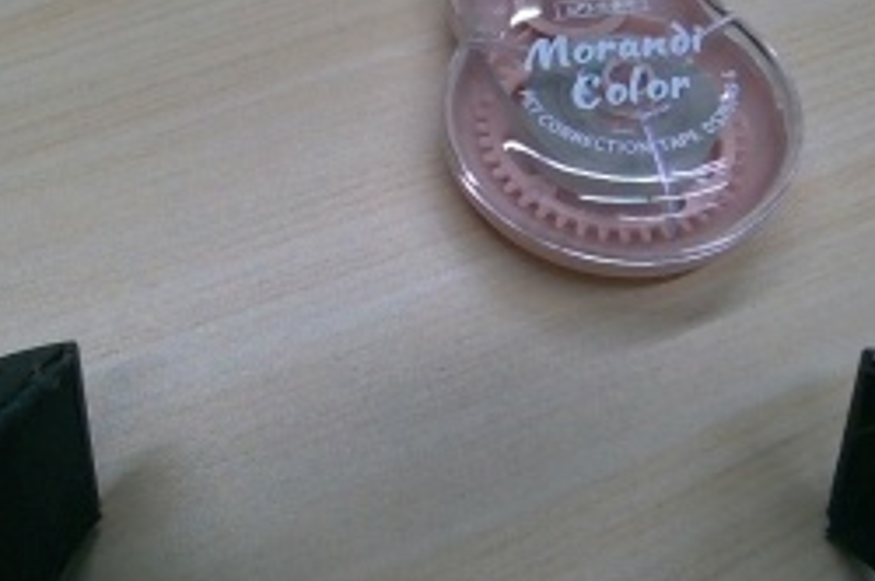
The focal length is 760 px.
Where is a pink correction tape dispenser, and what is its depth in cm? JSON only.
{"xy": [624, 117], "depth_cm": 10.2}
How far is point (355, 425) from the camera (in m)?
0.100
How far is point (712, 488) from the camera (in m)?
0.097
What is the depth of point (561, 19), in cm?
11.2
